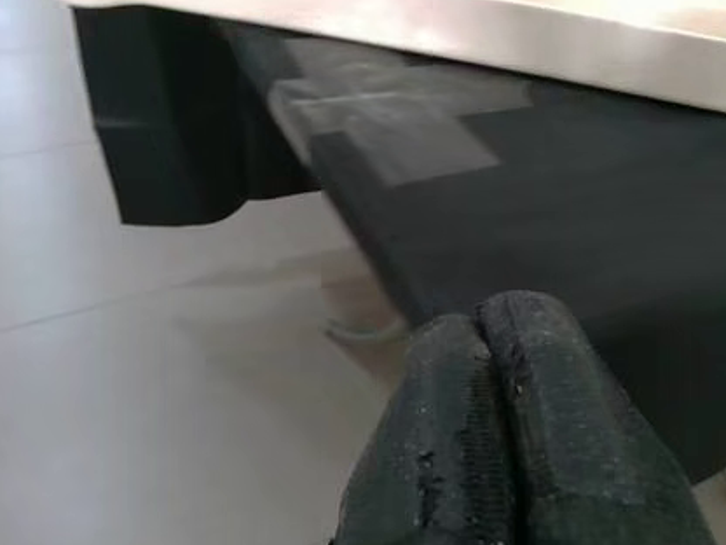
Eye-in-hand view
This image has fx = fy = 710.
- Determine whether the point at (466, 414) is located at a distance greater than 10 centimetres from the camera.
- nope
